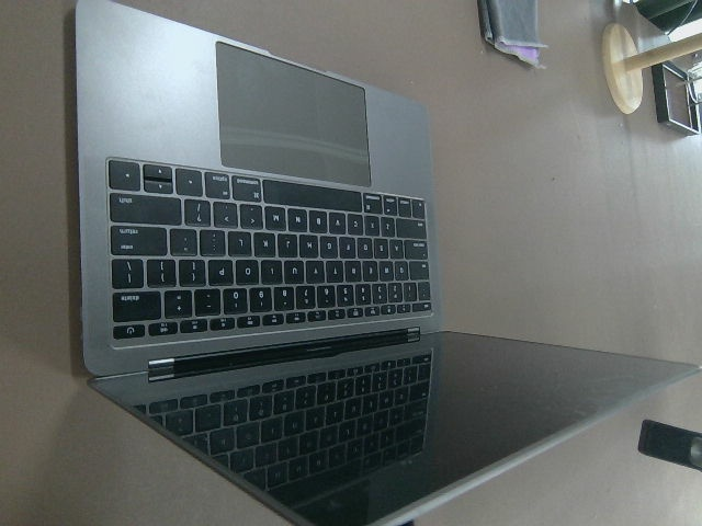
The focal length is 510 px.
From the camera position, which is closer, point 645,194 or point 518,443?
point 518,443

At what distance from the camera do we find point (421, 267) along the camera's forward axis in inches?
18.08

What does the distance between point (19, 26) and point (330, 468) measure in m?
0.279

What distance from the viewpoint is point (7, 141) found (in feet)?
0.858

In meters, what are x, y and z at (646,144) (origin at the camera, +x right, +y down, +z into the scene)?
(0.539, -0.223, 0.930)

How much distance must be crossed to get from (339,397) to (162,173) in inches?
6.82

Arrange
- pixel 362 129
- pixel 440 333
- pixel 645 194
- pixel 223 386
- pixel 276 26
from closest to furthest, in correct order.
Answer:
1. pixel 223 386
2. pixel 276 26
3. pixel 362 129
4. pixel 440 333
5. pixel 645 194

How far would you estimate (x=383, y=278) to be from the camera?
16.72 inches

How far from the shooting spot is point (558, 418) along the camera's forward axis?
0.207 metres

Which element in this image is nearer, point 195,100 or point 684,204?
point 195,100

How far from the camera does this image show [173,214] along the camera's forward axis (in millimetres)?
309

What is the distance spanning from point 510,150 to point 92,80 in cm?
46.0

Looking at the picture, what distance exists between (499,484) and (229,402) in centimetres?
39.8

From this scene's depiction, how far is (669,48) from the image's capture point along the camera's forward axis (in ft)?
2.639

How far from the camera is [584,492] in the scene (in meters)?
0.650

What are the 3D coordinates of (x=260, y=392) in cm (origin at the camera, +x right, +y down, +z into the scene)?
(-4.4, 6.2, 24.9)

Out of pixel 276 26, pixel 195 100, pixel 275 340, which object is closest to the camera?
pixel 195 100

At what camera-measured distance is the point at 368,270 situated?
41.4 cm

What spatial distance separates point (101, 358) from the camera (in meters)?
0.276

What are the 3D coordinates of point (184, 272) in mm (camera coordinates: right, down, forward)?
(-101, 4, 311)

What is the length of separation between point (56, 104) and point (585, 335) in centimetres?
65.6

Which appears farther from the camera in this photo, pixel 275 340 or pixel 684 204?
pixel 684 204

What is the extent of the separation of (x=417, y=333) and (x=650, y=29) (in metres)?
0.944
